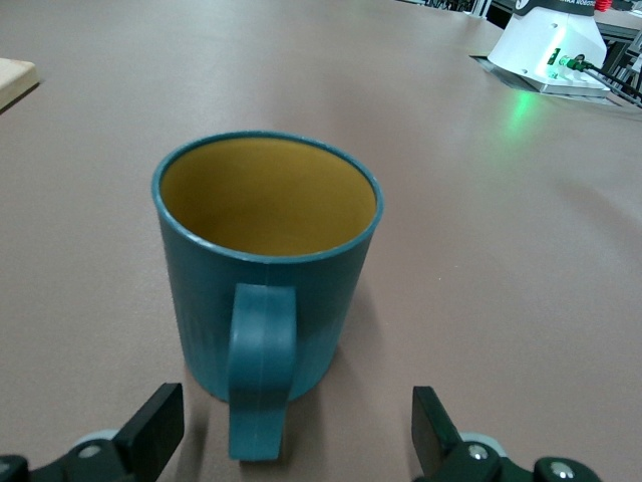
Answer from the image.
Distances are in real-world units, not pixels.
(1) How much distance lies between the point at (103, 192) and the point at (128, 315), point to point? Answer in a sentence.
Solution: They're about 115 mm apart.
(2) Distance between the point at (132, 316) and the point at (101, 277) please
Answer in a sentence.
Solution: That's roughly 35 mm.
(3) How far is the point at (227, 351) from me, looking through this camera? Answer in a sentence.
Solution: It's about 136 mm away.
(4) Is the point at (107, 121) nearer the camera than the point at (125, 302), or is it the reverse? Answer in a sentence.
Solution: The point at (125, 302) is in front.
(5) How far away does the point at (128, 315) sit from the point where this was shot? Tell me briefly.
Solution: Maybe 193 mm.
